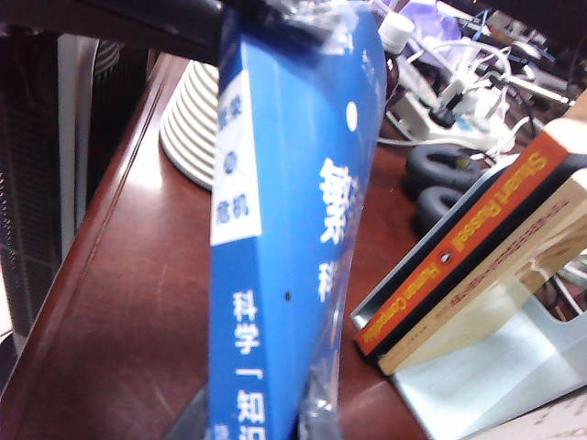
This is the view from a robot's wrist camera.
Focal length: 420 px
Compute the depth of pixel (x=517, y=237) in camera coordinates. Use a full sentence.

The z-distance from the camera to pixel (x=517, y=237) is 233 millimetres.

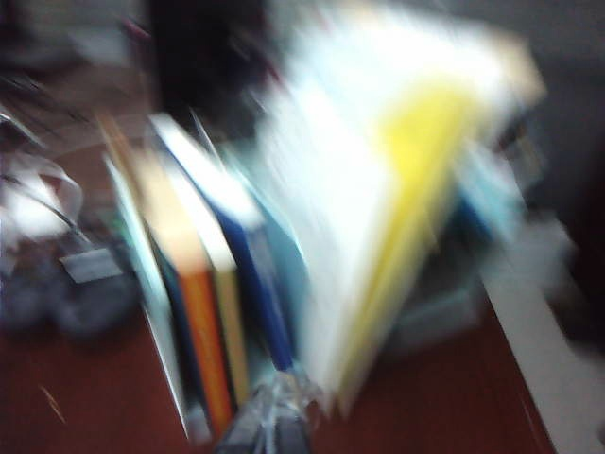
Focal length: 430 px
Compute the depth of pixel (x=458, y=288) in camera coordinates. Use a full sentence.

The z-distance from the camera to pixel (x=458, y=288) is 473 millimetres.

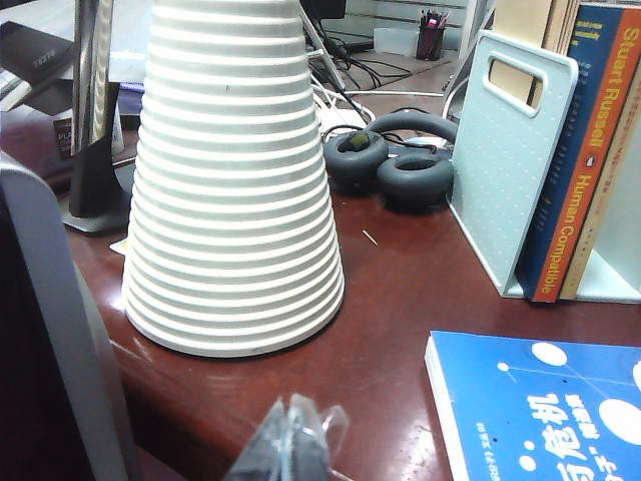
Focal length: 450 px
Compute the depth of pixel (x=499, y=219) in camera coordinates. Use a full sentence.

The z-distance from the camera to pixel (x=499, y=219) is 399 millimetres.

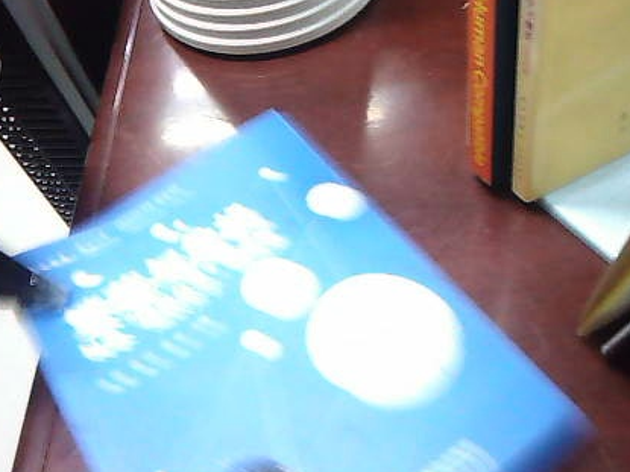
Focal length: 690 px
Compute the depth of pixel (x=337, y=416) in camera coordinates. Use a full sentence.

The z-distance from the camera to pixel (x=337, y=416) is 288 millimetres.

